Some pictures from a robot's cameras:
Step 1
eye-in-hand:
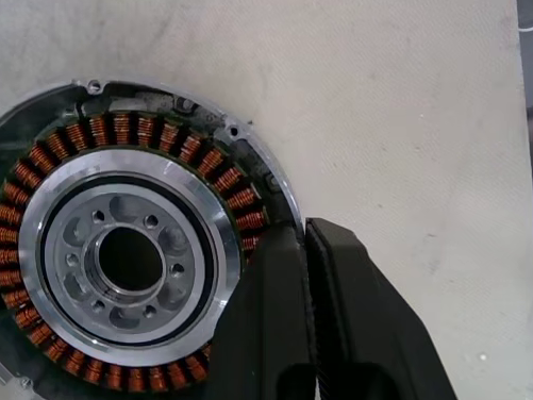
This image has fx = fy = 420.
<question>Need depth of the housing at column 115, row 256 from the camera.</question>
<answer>11.4 cm</answer>
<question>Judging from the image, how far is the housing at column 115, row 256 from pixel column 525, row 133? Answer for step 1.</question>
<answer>12.2 cm</answer>
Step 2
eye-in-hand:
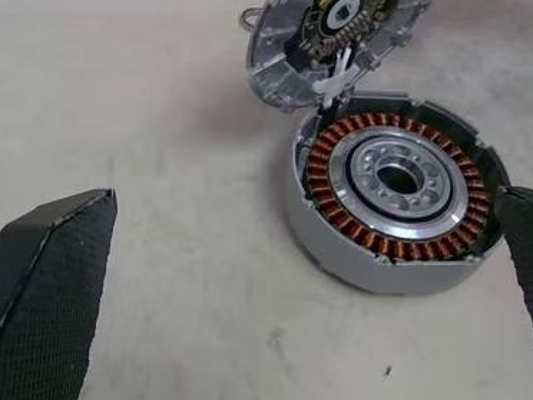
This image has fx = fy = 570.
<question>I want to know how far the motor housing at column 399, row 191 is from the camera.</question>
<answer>24.0 cm</answer>
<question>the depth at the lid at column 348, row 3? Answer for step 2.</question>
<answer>19.5 cm</answer>
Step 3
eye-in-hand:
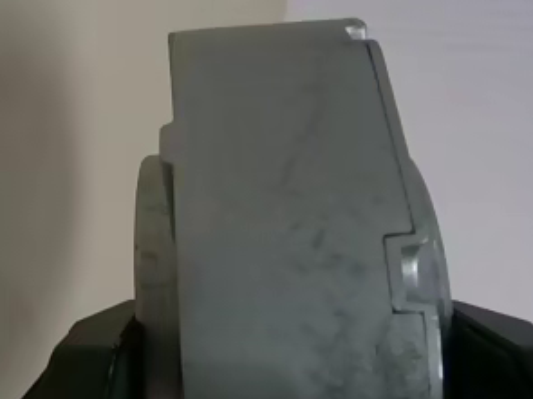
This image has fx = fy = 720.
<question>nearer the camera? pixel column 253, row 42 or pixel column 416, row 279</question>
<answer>pixel column 416, row 279</answer>
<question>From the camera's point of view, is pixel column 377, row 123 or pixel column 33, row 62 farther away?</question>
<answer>pixel column 33, row 62</answer>
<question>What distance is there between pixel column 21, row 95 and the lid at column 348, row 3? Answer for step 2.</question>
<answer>16.2 cm</answer>
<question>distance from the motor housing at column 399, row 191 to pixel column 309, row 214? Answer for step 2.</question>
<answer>4.7 cm</answer>
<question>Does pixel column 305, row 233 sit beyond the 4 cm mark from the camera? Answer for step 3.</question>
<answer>yes</answer>
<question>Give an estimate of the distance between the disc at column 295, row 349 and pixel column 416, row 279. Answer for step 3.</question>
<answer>1.6 cm</answer>
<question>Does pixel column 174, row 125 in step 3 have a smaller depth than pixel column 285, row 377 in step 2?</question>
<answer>yes</answer>
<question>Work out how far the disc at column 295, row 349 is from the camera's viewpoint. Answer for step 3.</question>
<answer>7.9 cm</answer>
